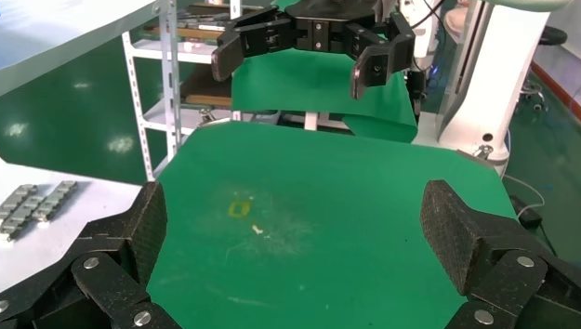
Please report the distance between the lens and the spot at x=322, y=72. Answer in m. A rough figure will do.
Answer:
~1.4 meters
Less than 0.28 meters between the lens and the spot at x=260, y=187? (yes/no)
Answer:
no
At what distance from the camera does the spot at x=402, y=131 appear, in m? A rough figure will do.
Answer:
~1.4 meters
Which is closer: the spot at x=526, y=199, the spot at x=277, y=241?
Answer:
the spot at x=277, y=241
